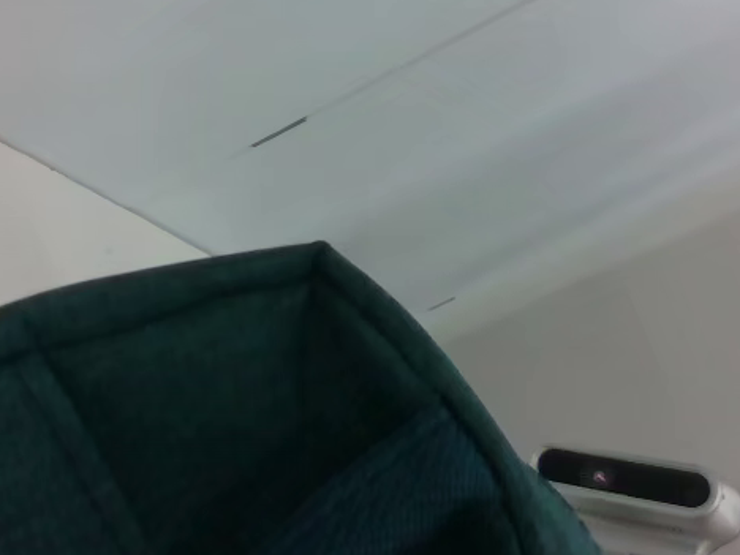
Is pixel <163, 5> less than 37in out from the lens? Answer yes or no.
yes
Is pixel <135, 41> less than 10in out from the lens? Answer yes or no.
no
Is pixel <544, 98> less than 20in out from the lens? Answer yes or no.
no
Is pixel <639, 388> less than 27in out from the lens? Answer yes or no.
no
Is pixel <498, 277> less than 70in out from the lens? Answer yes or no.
yes
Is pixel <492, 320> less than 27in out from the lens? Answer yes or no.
no
